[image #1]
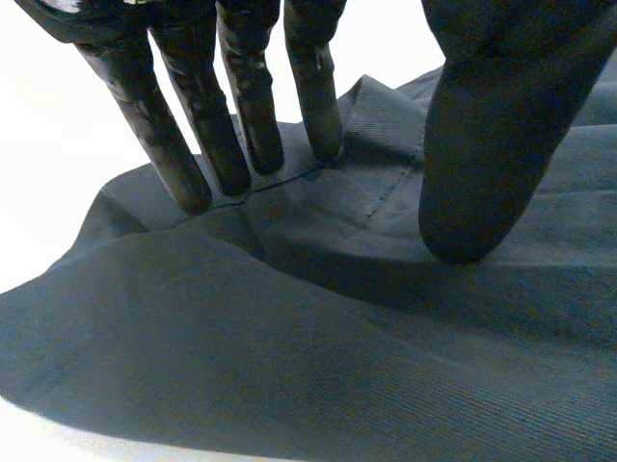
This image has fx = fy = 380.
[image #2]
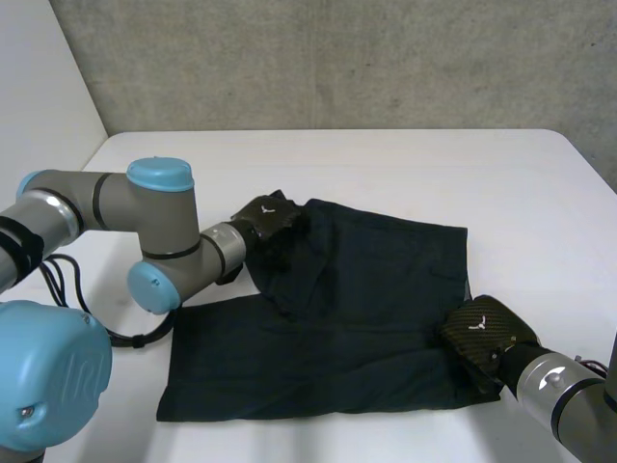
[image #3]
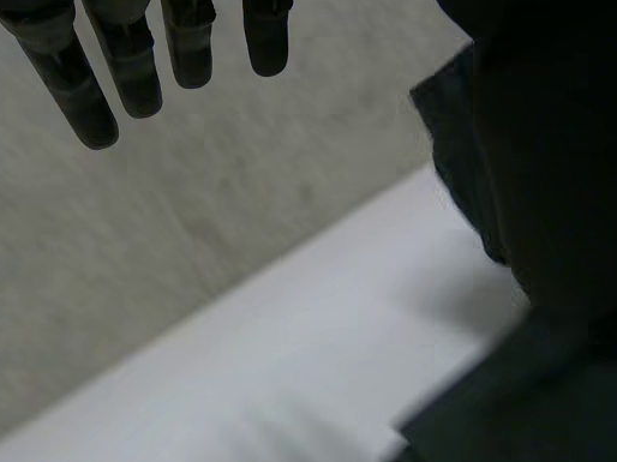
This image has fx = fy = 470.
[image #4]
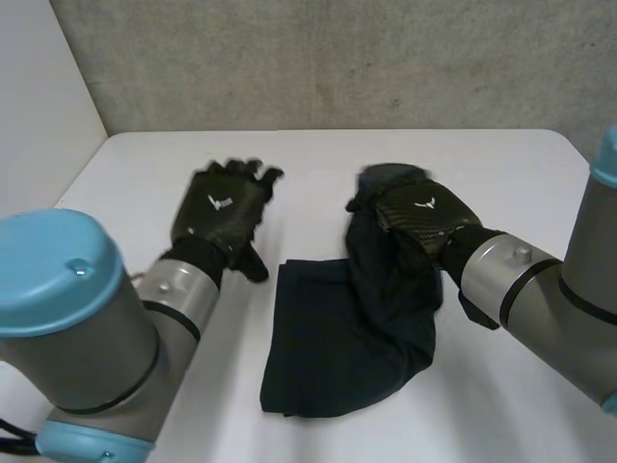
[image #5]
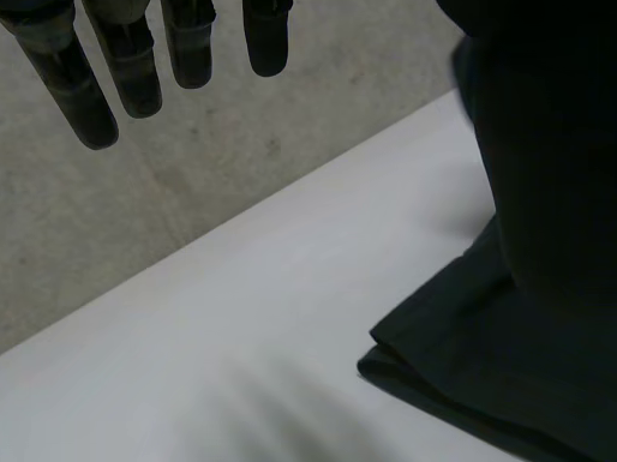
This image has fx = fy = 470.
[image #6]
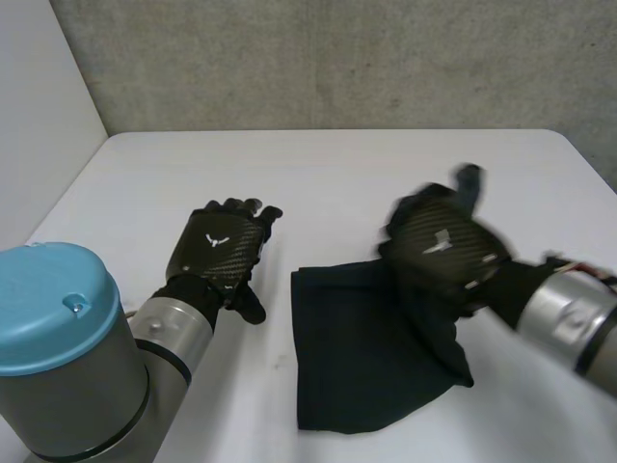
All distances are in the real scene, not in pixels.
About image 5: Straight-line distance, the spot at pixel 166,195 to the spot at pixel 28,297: 24.5 centimeters.
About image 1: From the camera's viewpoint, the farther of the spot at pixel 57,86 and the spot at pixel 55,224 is the spot at pixel 57,86.
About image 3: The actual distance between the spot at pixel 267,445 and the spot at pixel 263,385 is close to 8.5 centimeters.
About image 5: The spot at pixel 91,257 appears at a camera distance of 67.8 centimeters.
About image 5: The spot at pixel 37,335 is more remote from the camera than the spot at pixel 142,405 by 23.1 centimeters.
